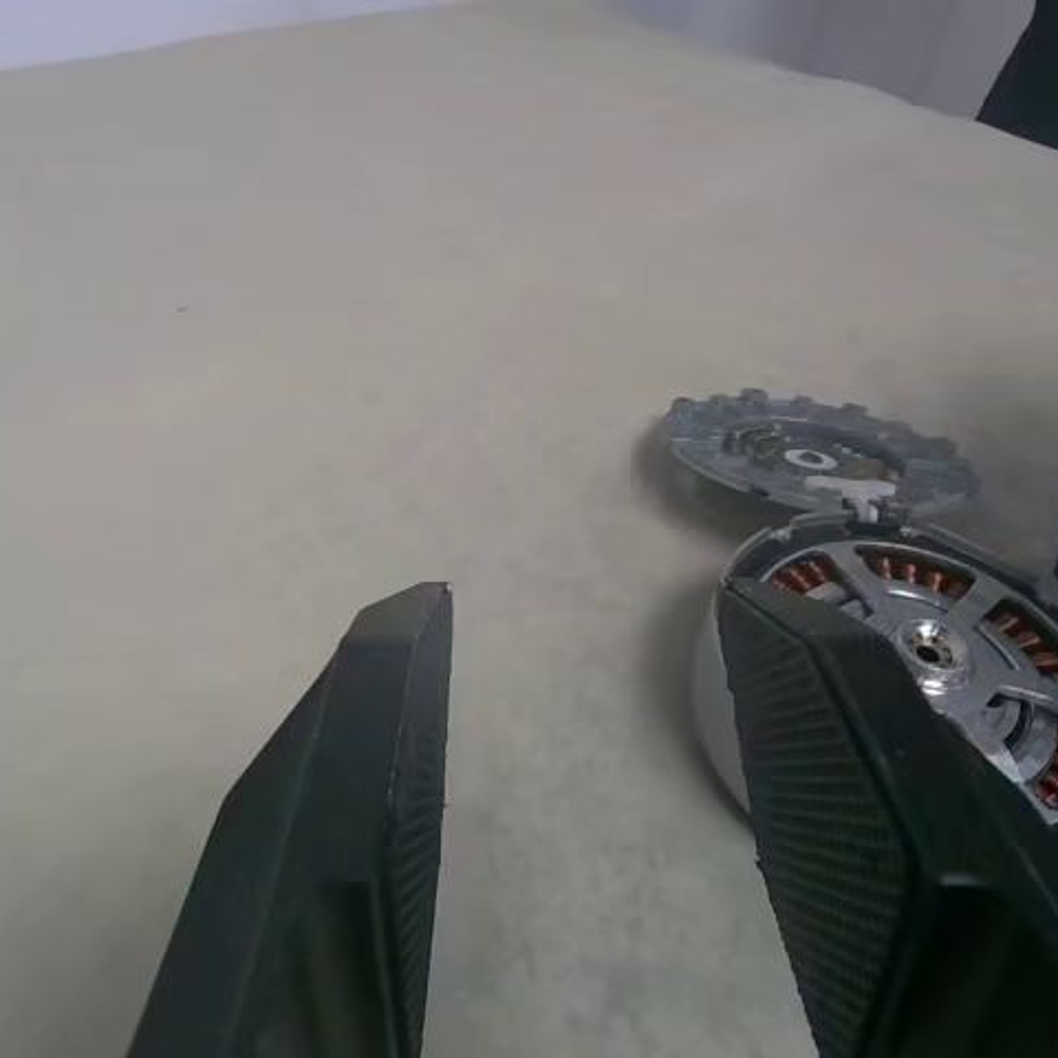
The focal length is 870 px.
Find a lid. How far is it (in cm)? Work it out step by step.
Location: (805, 452)
Edges: (666, 430), (977, 481)
Size in pixels = √((977 − 666)² + (481 − 430)²) = 315 px
Actual size ≈ 8.3 cm
Distance from the camera = focal length × actual size ÷ size in pixels = 870 × 8.3 ÷ 315 = 22.9 cm
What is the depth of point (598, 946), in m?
0.153
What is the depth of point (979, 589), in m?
0.187
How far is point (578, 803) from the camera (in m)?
0.174
